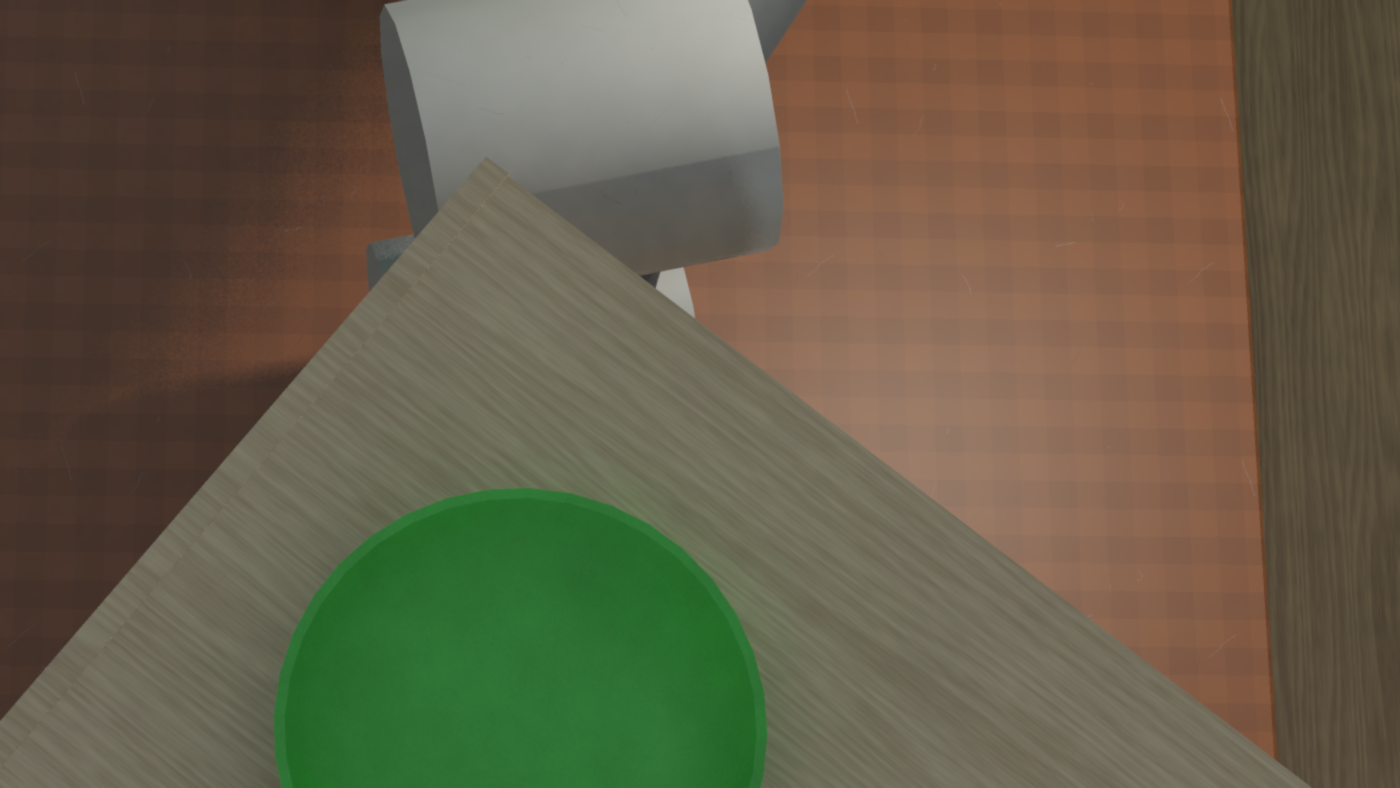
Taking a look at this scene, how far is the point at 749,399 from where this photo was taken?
111.4cm

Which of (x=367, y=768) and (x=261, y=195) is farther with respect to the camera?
(x=261, y=195)

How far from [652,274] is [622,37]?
0.458 feet

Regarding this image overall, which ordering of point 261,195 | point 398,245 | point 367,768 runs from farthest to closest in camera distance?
point 261,195
point 398,245
point 367,768

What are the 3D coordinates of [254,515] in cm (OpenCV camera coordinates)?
(-12.6, 3.4, 108.9)

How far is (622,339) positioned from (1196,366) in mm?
614

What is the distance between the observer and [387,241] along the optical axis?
1.507 metres

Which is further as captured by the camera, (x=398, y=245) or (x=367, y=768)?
(x=398, y=245)

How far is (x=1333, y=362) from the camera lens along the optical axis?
2627mm

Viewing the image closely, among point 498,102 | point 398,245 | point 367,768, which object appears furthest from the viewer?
point 398,245

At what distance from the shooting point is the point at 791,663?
1.092m

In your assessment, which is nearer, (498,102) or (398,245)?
(498,102)

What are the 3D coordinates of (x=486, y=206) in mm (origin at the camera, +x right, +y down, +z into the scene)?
(-62, -55, 1123)

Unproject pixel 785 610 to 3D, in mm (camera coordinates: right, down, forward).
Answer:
(24, 62, 1096)

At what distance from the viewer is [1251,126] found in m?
2.673

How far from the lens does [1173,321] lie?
168.5 centimetres

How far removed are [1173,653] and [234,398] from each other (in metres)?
0.415

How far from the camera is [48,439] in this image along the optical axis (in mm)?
1619

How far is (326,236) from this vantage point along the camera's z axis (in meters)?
1.658

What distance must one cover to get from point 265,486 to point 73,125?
606 millimetres

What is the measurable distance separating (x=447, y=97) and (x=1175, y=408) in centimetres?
53.3

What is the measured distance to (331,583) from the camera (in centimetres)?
105.9

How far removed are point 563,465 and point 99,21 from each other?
0.643 metres
